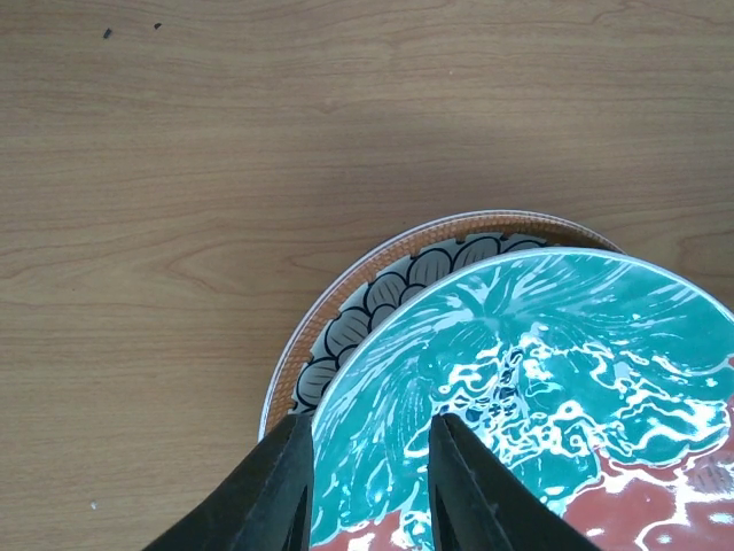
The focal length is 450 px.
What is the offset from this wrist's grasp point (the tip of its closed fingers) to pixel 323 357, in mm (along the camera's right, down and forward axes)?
(-17, -3, 82)

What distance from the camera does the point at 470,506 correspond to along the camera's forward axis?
0.207 feet

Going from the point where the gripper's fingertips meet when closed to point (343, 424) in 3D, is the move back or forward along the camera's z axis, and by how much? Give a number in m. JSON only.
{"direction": "forward", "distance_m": 0.082}

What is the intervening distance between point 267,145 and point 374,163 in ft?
0.212

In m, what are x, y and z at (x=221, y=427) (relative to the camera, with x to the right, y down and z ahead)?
(-0.078, 0.083, 0.247)

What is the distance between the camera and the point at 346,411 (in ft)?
0.579

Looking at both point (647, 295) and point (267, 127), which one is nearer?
point (647, 295)

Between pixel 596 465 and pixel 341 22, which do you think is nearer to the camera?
pixel 596 465

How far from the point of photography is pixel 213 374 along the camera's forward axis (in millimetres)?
250

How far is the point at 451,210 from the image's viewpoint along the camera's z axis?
27.2 centimetres

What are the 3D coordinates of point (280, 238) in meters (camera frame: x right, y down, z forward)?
(-0.048, -0.022, 0.262)

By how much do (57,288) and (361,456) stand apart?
0.194 metres

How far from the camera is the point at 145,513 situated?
0.239 m

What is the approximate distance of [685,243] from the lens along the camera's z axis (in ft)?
0.925

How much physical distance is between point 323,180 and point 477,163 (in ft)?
0.312

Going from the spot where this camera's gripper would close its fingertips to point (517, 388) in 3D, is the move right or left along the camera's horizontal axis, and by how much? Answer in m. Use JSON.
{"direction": "right", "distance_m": 0.066}

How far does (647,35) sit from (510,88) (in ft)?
0.343

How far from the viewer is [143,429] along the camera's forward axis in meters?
0.244

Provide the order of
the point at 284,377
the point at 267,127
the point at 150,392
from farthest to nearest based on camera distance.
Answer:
1. the point at 267,127
2. the point at 150,392
3. the point at 284,377

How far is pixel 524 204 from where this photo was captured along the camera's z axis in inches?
10.86

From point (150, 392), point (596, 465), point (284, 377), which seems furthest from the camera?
point (150, 392)

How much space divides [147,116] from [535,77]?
0.790 ft

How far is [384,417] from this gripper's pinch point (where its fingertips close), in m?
0.093

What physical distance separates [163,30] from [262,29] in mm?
59

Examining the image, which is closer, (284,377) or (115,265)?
(284,377)

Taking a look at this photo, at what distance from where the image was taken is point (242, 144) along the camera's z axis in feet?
0.871

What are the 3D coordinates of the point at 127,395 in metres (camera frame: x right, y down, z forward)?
(-0.130, 0.065, 0.245)
